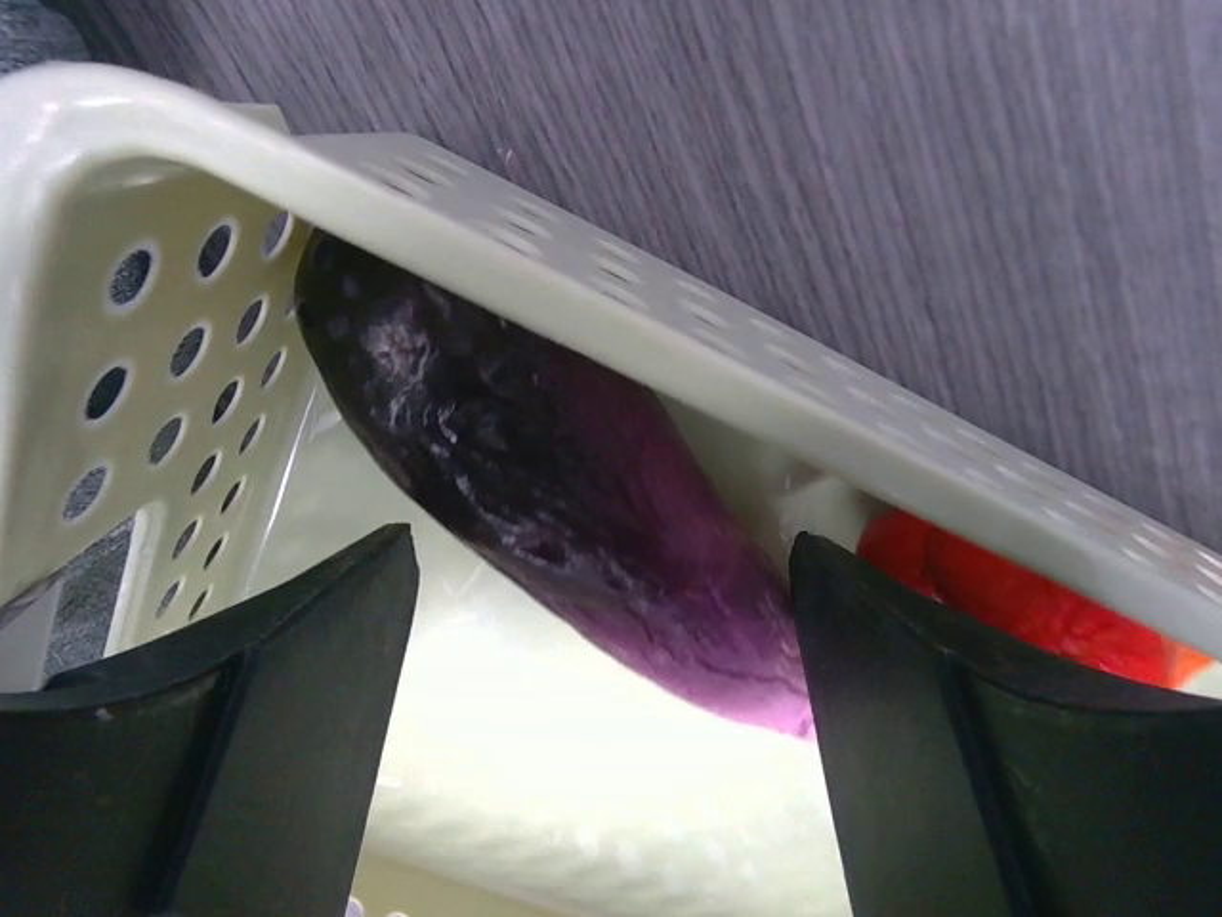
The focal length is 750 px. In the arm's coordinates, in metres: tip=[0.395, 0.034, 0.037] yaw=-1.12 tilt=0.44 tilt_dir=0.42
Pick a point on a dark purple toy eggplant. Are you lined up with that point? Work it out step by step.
Dark purple toy eggplant: pixel (554, 463)
Where the gripper would land: (600, 547)
Gap right in the image ≈ -0.007 m
Gap up in the image ≈ 0.030 m
Image right, in the arm's axes = (cos(yaw), sin(yaw)) = (cos(-1.12), sin(-1.12)) = (0.436, -0.900)
Image up, in the arm's axes = (-sin(yaw), cos(yaw)) = (0.900, 0.436)
Move = gap right × image right + gap up × image up = -0.007 × (0.436, -0.900) + 0.030 × (0.900, 0.436) = (0.024, 0.019) m
Target = tip + move = (0.395, 0.034) + (0.024, 0.019) = (0.419, 0.053) m
Length of the move = √(0.024² + 0.019²) = 0.031 m
Lined up (within 0.02 m)? 0.031 ≥ 0.02, so no
